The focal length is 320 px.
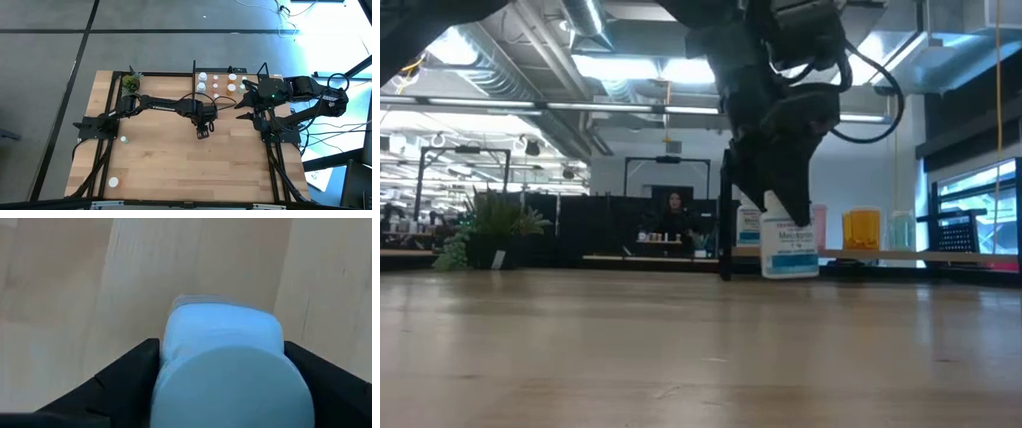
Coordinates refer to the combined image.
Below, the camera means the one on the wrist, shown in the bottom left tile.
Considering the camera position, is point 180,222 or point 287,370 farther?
point 180,222

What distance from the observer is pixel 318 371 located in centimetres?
7.9

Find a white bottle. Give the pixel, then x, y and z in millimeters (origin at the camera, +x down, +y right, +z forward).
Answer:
[226, 391], at (16, 9, 75)

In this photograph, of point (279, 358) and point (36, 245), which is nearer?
point (279, 358)

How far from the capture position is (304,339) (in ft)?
0.563

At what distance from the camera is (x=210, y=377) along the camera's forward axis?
2.96 inches

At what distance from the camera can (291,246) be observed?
0.167 metres

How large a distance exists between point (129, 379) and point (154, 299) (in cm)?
9.5

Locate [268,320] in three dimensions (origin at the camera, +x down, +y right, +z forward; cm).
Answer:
(-0.1, 2.4, 9.5)

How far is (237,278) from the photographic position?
16.8 cm

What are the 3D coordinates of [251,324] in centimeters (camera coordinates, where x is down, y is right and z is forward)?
(0.0, 1.9, 9.1)

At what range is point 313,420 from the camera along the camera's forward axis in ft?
0.252

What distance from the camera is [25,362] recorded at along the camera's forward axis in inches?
6.63

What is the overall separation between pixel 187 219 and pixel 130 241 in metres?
0.032

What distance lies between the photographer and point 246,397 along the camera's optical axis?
7.6 cm

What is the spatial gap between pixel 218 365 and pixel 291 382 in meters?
0.018

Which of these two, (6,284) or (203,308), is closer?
(203,308)

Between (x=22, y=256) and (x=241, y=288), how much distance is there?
0.376ft
